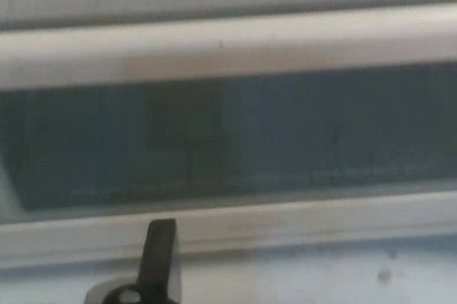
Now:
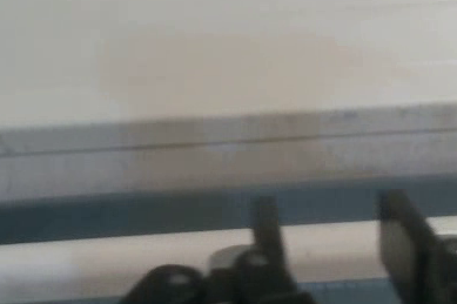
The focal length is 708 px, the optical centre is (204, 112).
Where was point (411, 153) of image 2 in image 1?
out of view
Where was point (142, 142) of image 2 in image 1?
out of view
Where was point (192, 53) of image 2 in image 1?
out of view
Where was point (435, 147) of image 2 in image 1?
out of view
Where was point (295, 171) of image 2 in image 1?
out of view
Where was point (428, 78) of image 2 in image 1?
out of view
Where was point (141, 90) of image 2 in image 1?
out of view
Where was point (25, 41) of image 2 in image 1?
out of view
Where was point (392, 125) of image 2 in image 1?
out of view
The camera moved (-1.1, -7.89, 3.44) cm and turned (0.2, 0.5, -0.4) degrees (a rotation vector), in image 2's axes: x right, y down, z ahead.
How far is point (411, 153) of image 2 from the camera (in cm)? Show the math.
Match in image 1: out of view, so can't triangulate
Depth ~ 29.0 cm
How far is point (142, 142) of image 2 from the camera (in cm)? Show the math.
Match in image 1: out of view, so can't triangulate
Depth ~ 27.5 cm
